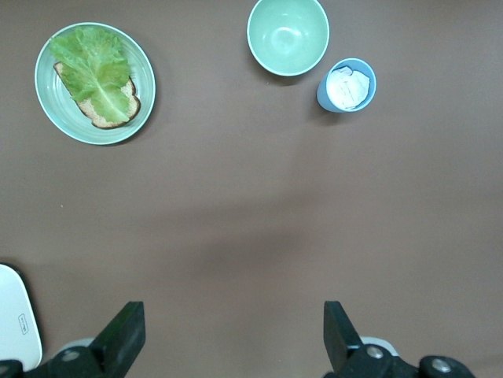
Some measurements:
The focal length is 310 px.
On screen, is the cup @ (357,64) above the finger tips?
Yes.
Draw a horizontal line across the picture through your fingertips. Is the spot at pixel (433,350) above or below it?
Below.
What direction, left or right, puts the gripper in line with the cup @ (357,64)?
Right.
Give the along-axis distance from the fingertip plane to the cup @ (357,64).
333 millimetres.
